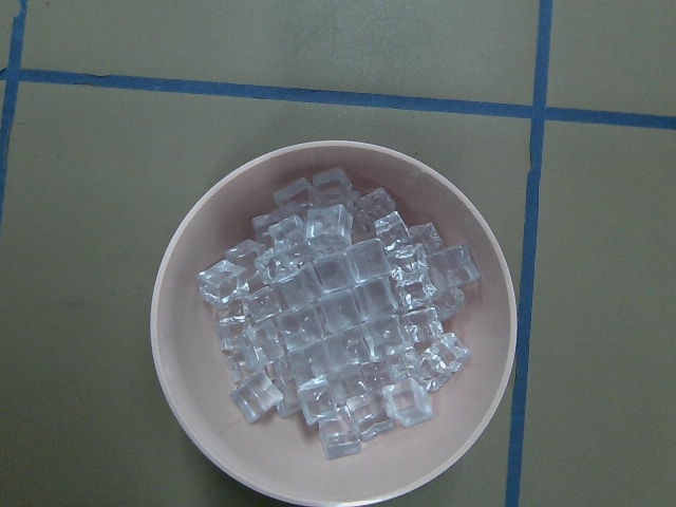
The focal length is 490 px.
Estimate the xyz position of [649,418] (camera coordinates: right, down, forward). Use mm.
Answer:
(229, 124, 360)

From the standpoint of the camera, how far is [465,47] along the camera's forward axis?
0.371 m

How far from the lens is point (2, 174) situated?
37.2cm

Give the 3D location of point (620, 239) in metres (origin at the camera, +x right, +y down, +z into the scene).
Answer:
(0.210, -0.009, 0.365)

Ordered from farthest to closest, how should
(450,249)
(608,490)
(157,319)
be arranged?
(608,490), (450,249), (157,319)

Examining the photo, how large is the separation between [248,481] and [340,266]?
0.435ft

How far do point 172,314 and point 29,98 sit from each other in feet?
0.743

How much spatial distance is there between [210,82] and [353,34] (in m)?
0.115

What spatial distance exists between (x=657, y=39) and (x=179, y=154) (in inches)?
14.74

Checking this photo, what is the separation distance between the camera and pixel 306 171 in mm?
302

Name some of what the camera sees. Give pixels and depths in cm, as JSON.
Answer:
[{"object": "pink bowl", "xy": [173, 316], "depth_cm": 28.8}]

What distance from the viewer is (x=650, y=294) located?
36.3 centimetres

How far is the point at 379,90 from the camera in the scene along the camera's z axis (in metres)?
0.371

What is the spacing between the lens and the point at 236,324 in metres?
0.324

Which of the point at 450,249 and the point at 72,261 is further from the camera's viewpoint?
the point at 72,261

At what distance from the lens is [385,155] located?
0.277 m

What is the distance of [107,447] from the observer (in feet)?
1.194

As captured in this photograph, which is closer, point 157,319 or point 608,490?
point 157,319
